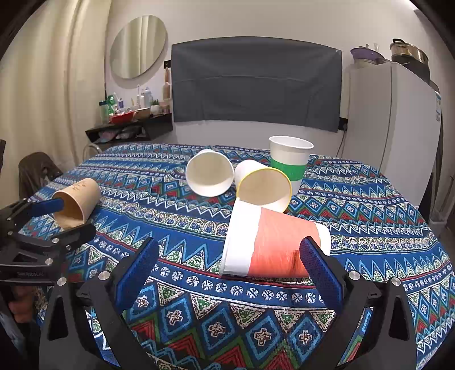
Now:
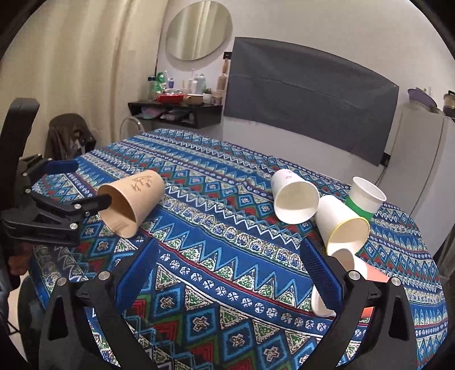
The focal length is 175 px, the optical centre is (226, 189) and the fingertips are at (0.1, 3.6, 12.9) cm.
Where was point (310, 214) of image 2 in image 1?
[228, 182]
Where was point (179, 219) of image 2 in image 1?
[111, 212]
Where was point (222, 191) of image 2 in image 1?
[151, 183]
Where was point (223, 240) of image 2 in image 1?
[143, 220]
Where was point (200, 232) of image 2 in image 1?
[125, 218]
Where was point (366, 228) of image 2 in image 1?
[285, 180]
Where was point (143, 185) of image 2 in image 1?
[80, 186]
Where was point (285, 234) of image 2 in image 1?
[203, 206]
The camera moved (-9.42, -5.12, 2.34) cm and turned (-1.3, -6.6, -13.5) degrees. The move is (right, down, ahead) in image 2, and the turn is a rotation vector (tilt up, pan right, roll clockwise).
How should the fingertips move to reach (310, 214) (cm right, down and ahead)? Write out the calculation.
Same point in image 1: (228, 182)
Lens distortion: too large to triangulate
Depth by eye ≈ 25.9 cm
Right of the camera ≈ 13.5 cm
Down from the camera ≈ 4.0 cm
From the fingertips = (right, down, depth) - fingertips = (13.5, 4.0, 25.9) - (0.1, 3.6, 12.9) = (13.4, 0.4, 13.0) cm
If I closed now, would that point be between the fingertips? no
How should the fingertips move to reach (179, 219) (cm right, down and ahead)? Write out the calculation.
Same point in image 1: (111, 212)
Lens distortion: too large to triangulate
Depth by eye ≈ 23.5 cm
Right of the camera ≈ -6.6 cm
Down from the camera ≈ 4.2 cm
From the fingertips = (right, down, depth) - fingertips = (-6.6, 4.2, 23.5) - (0.1, 3.6, 12.9) = (-6.7, 0.6, 10.6) cm
If I closed now, would that point be between the fingertips? no
